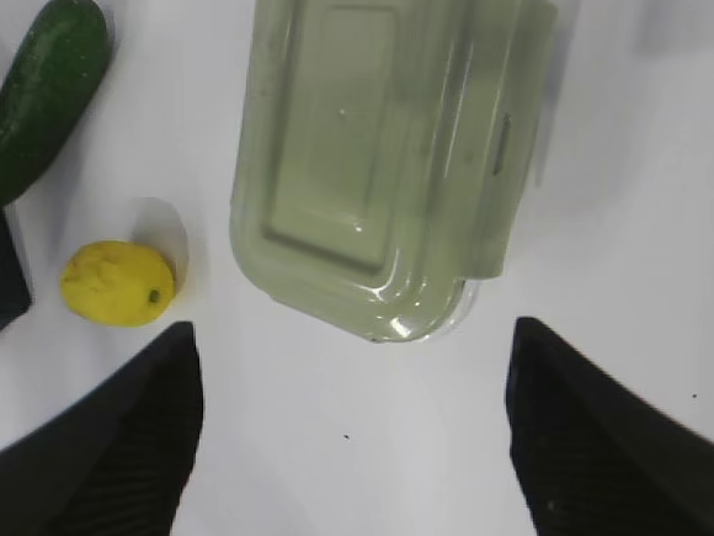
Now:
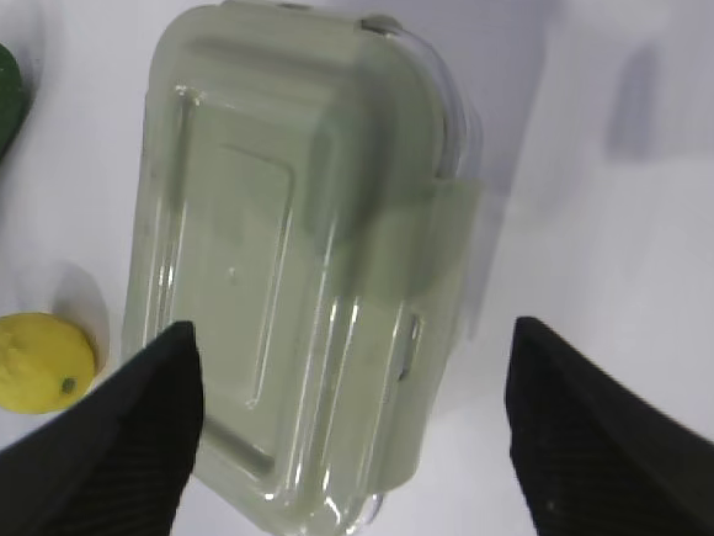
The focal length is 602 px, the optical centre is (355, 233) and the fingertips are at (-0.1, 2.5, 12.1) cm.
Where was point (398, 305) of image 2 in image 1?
[496, 95]
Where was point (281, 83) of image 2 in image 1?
out of view
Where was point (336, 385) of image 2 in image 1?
[442, 177]
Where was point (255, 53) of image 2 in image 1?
out of view
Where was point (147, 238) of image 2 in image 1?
[263, 100]
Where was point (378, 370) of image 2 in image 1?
[477, 162]
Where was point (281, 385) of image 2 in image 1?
[389, 195]
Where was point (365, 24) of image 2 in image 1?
out of view
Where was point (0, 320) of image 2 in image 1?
[87, 247]
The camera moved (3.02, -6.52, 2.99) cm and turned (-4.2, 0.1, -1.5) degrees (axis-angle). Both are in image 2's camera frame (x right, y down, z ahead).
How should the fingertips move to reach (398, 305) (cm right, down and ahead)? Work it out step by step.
Same point in image 1: (496, 95)
Lens distortion: small
Without the rotation = (496, 95) rotated by (4.2, -0.1, 1.5) degrees = (502, 52)
Disparity in y = 52 − 305 = -253 px
Pixels from centre = 52 − 233 = -181 px
Depth = (focal length × move down − pixels from centre × move ahead) ÷ disparity = (602 × (-6.52) − (-181) × 2.99) ÷ (-253) = (-3925.04 − (-541.19)) ÷ (-253) = -3383.85 ÷ (-253) = 13.4 cm
Right of the camera = (x − centre x) × depth ÷ focal length = (398 − 355) × 13.4 ÷ 602 = 1.0 cm
Down from the camera = (y − centre y) × depth ÷ focal length = (305 − 233) × 13.4 ÷ 602 = 1.6 cm
Offset = (right, down, depth) − fingertips = (1.0, 1.6, 13.4) − (-0.1, 2.5, 12.1) = (1.1, -0.9, 1.3) cm
If I closed now, would that point be between the fingertips? no
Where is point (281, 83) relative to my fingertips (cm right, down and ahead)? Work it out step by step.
Same point in image 1: out of view, so can't triangulate
Estimated depth ≈ 14.7 cm
Right of the camera = (x − centre x) × depth ÷ focal length = (281 − 355) × 14.7 ÷ 602 = -1.8 cm
Down from the camera = (y − centre y) × depth ÷ focal length = (83 − 233) × 14.7 ÷ 602 = -3.7 cm
Offset = (right, down, depth) − fingertips = (-1.8, -3.7, 14.7) − (-0.1, 2.5, 12.1) = (-1.7, -6.2, 2.6) cm
If I closed now, would that point be between the fingertips? no
